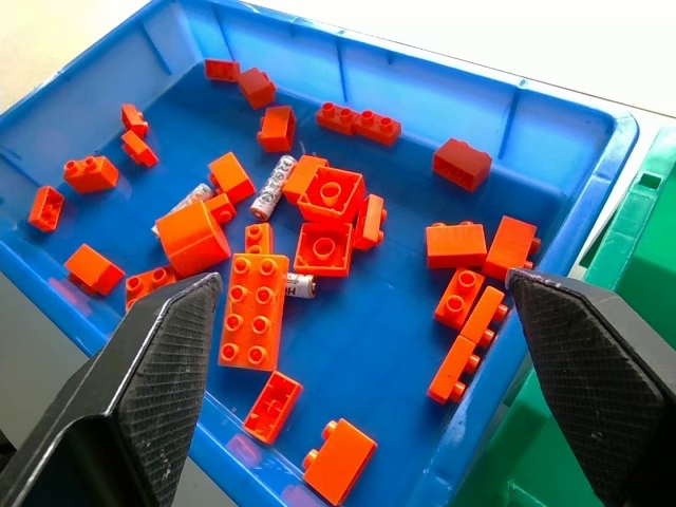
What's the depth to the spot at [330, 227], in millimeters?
roughly 242mm
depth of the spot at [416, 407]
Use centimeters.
roughly 19.8cm
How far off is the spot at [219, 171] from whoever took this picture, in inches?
roughly 11.2in
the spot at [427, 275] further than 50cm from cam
nope
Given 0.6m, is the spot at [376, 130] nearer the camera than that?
yep
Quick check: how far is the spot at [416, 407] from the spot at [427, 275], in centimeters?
roughly 7.0cm
